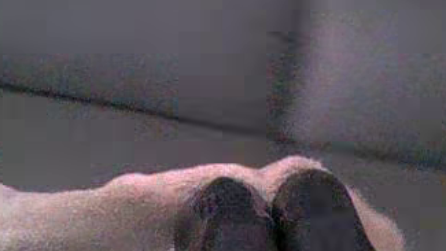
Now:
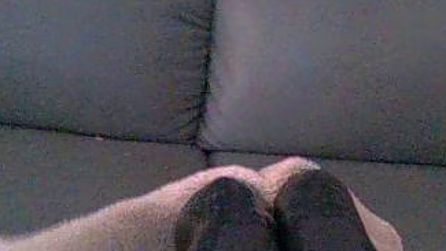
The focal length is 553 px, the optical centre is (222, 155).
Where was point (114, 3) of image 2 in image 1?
[224, 18]
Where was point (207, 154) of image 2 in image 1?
[289, 146]
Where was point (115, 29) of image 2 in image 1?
[224, 39]
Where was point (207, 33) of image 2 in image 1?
[298, 46]
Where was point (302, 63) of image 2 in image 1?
[376, 77]
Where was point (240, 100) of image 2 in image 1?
[321, 104]
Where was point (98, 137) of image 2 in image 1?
[202, 125]
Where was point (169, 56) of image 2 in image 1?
[265, 64]
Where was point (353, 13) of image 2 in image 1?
[424, 37]
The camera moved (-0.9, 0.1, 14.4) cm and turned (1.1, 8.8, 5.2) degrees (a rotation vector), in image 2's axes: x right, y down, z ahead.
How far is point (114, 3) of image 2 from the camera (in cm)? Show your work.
Same point in image 1: (224, 18)
Lens distortion: small
With the camera's turn undone = (224, 18) rotated by (-1.1, -8.8, -5.2) degrees = (127, 32)
Disparity in y = 32 − 3 = 29 px
Pixels from centre = 32 − 155 = -123 px
Depth = (focal length × move down − pixels from centre × move ahead) / disparity = (553 × 0.1 − (-123) × 14.4) / 29 = (55.3 − (-1771.2)) / 29 = 1826.5 / 29 = 63.0 cm
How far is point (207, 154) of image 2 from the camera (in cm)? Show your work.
Same point in image 1: (289, 146)
Lens distortion: small
With the camera's turn undone = (289, 146) rotated by (-1.1, -8.8, -5.2) degrees = (203, 154)
Disparity in x = 203 − 207 = -4 px, too small to triangulate
Depth by eye ≈ 66.6 cm
